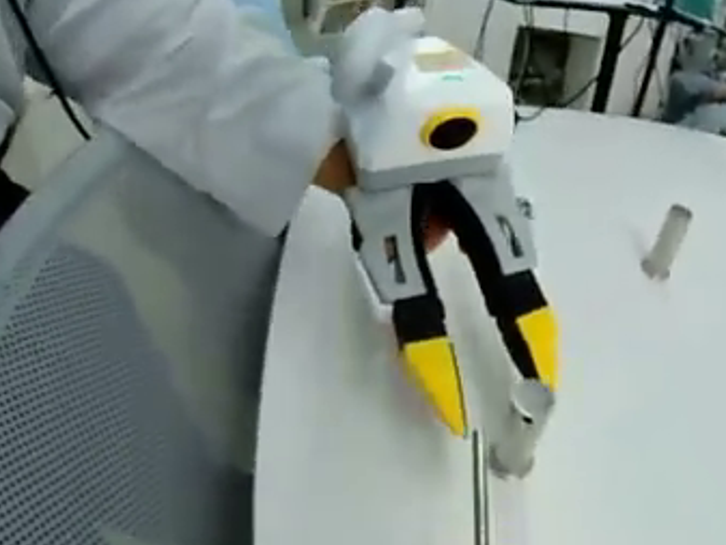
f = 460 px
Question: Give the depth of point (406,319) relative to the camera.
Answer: The camera is 0.206 m from point (406,319).

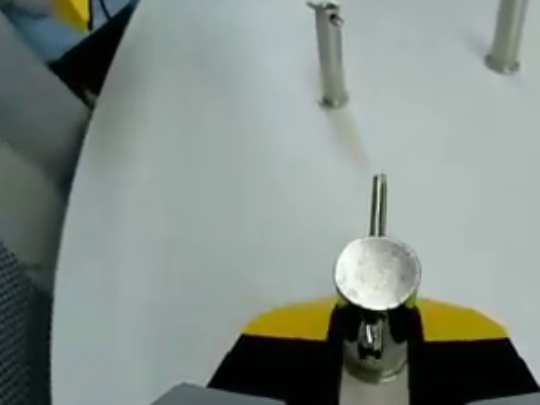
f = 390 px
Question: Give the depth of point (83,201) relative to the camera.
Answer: The camera is 0.210 m from point (83,201).

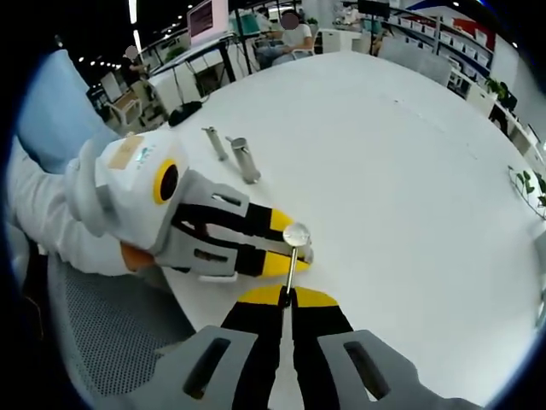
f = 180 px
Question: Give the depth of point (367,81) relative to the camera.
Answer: The camera is 0.406 m from point (367,81).

